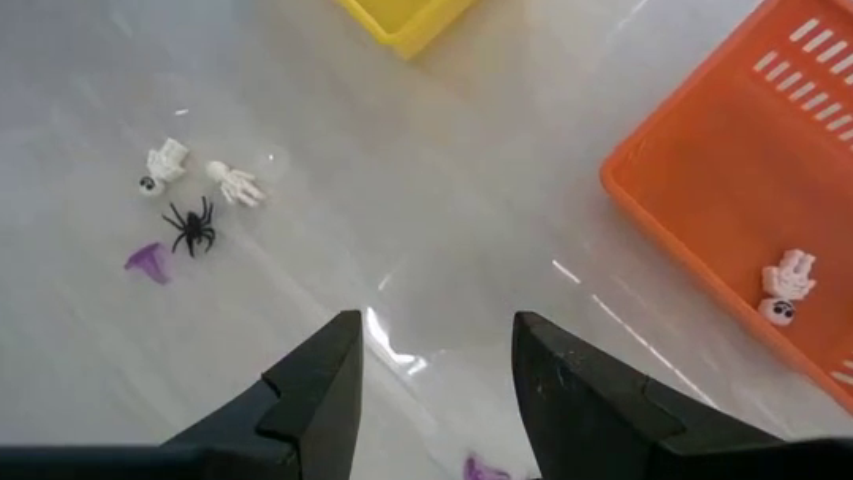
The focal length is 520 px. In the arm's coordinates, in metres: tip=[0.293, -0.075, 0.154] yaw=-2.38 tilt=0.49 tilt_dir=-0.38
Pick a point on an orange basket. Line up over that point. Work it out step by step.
Orange basket: at (784, 209)
Going straight down, the gripper lands at: (490, 316)
Gap right in the image ≈ 0.138 m
Gap up in the image ≈ 0.052 m
Image right, in the arm's axes = (cos(yaw), sin(yaw)) = (cos(-2.38), sin(-2.38)) = (-0.724, -0.690)
Image up, in the arm's axes = (-sin(yaw), cos(yaw)) = (0.690, -0.724)
Move = gap right × image right + gap up × image up = 0.138 × (-0.724, -0.690) + 0.052 × (0.690, -0.724) = (-0.064, -0.133) m
Target = tip + move = (0.293, -0.075) + (-0.064, -0.133) = (0.229, -0.208) m
Distance to move = √((-0.064)² + (-0.133)²) = 0.148 m
Already lined up (within 0.02 m)? 0.148 ≥ 0.02, so no
